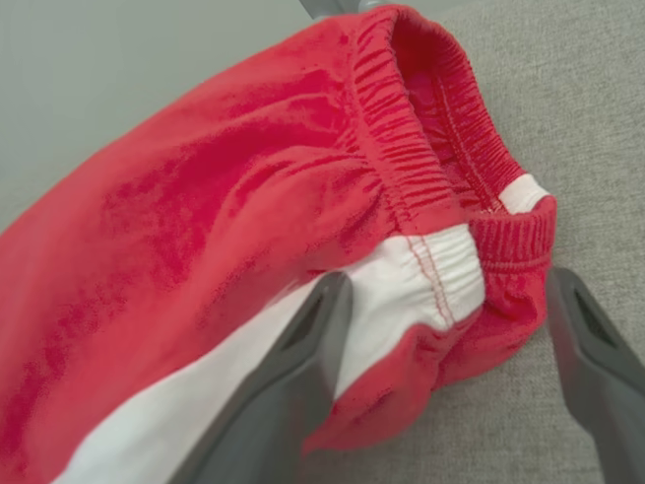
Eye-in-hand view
**Which one is farther, camera-wise: the point at (123,380) or the garment at (195,220)?**
The garment at (195,220).

**Between the point at (50,454) and the point at (168,63), how much farther out is the latter (inches)?**
23.7 inches.

**How far back from the lens is the point at (97,64) (inches)?**
29.4 inches.

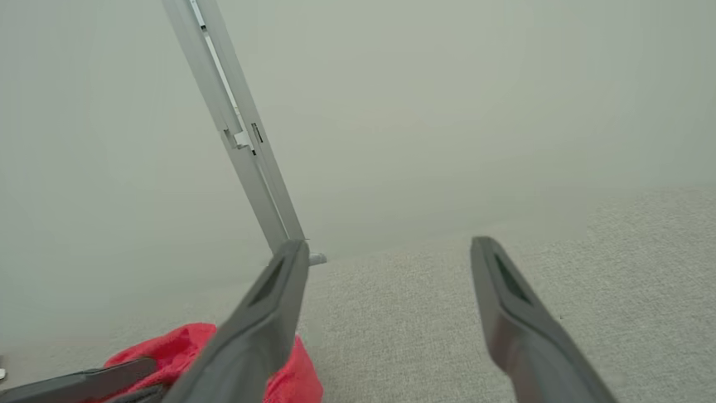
**Which one is farther, camera-wise: the point at (629,339) or the point at (376,131)?**
The point at (376,131).

**Between the point at (262,302) and the point at (405,352), how much farther out is the latter (inches)?**
8.2 inches.

**How far back from the lens is the point at (33,255) (inches)?**
33.0 inches.

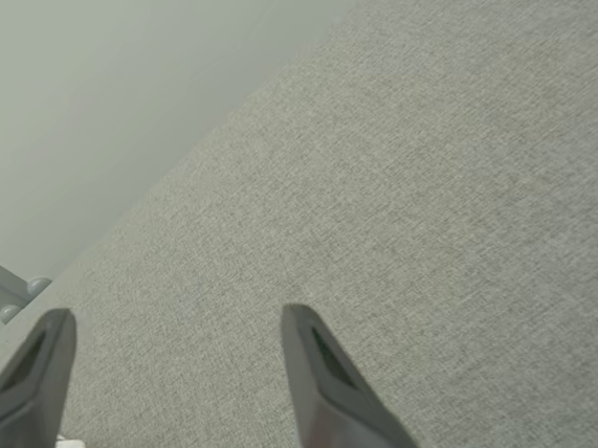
**Which one is farther, camera-wise: the point at (579,196) or the point at (561,341)?**
The point at (579,196).

**Between the point at (302,348) and the point at (571,364), how much farther out is the latter (inches)?**
3.4 inches.

**How far back from the lens is the point at (485,133) (inches)?**
10.2 inches.

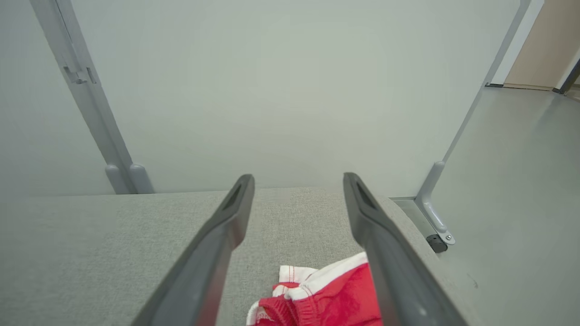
**Which one is farther, camera-wise: the point at (54,36) or the point at (379,144)?**
The point at (379,144).

**Between the point at (44,237) and the point at (73,142), how much farther out is the latter (inches)?**
11.2 inches.

**How far back from the lens is the point at (293,158) (inches)?**
26.9 inches.

